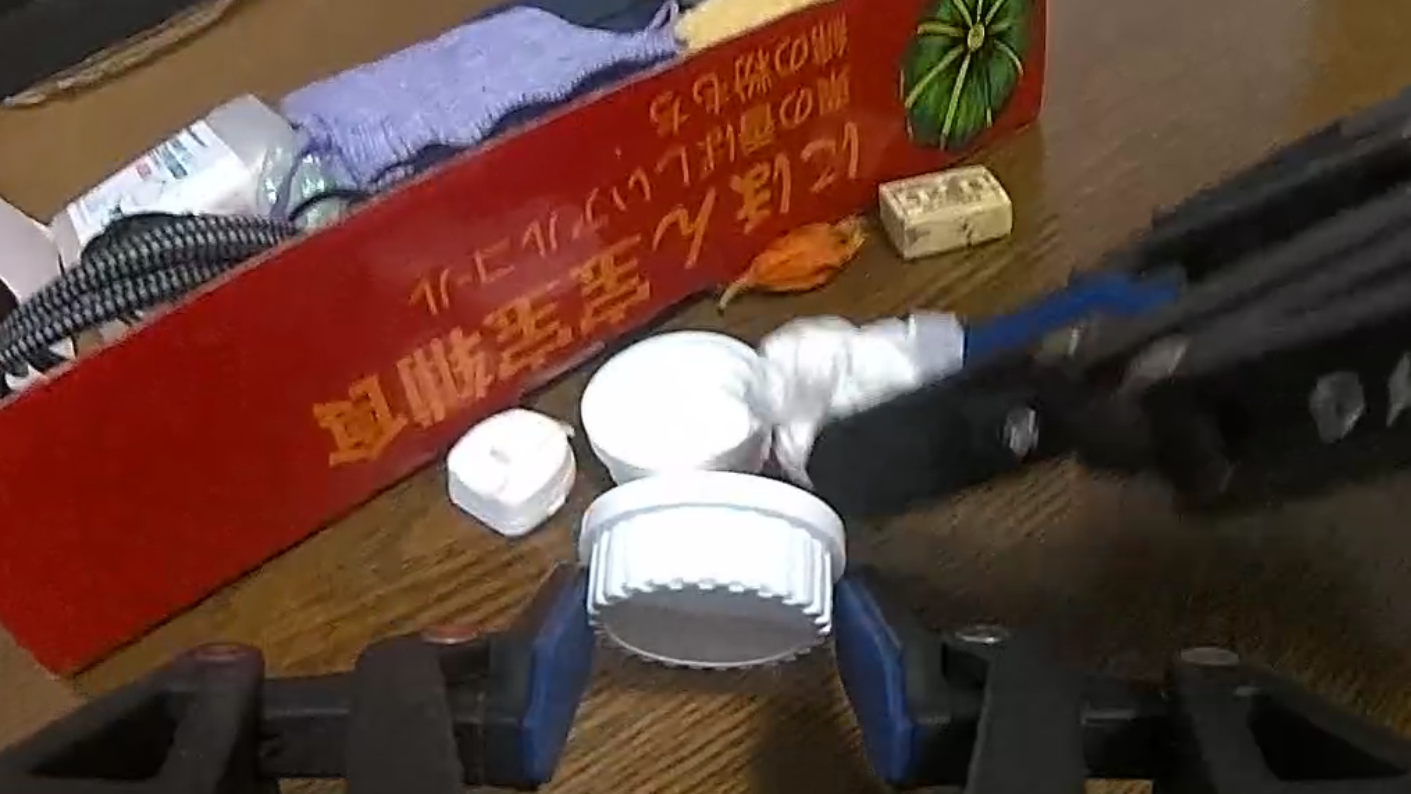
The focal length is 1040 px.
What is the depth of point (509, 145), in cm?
20.3
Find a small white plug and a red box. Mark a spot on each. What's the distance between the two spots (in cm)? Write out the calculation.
Small white plug: pixel (512, 473), depth ~ 21.8 cm
Red box: pixel (448, 319), depth ~ 21.5 cm
Difference in the image plane ~ 3.5 cm
Depth difference = 21.8 - 21.5 = 0.3 cm
Distance = sqrt(difference in the image plane**2 + depth difference**2) = sqrt(3.5**2 + 0.3**2) = 3.5 cm
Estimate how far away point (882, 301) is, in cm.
26.0
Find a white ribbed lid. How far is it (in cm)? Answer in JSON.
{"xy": [712, 570], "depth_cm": 13.6}
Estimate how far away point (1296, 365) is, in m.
0.094
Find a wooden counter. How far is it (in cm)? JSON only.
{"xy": [1212, 597], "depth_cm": 17.8}
